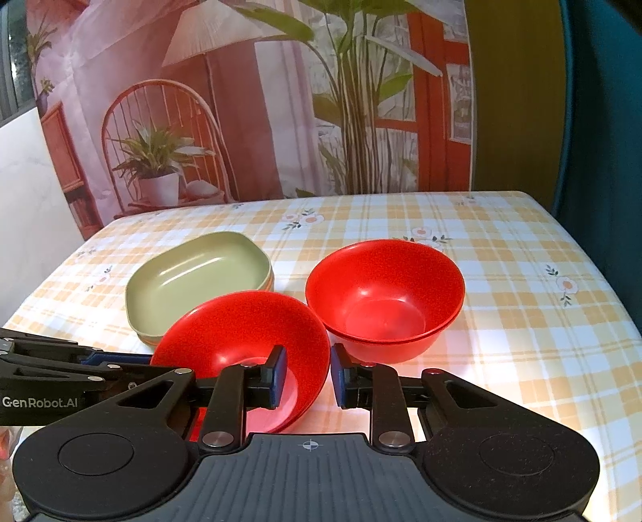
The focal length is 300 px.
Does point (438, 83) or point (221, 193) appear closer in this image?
point (438, 83)

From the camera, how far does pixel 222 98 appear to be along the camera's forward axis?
0.53m

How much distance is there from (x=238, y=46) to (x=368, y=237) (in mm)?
464

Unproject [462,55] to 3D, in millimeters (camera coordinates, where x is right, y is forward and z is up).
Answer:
(273, 362, 398)

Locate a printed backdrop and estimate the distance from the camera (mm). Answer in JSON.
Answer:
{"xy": [161, 169], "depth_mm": 666}

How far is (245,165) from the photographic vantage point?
0.63 meters

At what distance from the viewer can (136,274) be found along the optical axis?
0.998 ft

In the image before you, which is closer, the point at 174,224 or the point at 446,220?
the point at 446,220

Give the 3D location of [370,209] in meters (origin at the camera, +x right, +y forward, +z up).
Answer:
(0.097, 0.451, 0.111)

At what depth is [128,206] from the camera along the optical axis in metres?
0.78

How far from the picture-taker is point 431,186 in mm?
532

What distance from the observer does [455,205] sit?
431 millimetres

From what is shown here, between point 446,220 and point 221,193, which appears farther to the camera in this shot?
point 221,193

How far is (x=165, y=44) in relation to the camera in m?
0.45

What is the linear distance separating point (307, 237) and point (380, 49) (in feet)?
1.22

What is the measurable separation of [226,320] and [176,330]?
36 mm

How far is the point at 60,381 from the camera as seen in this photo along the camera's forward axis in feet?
0.28

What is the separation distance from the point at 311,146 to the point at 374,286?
40.4cm
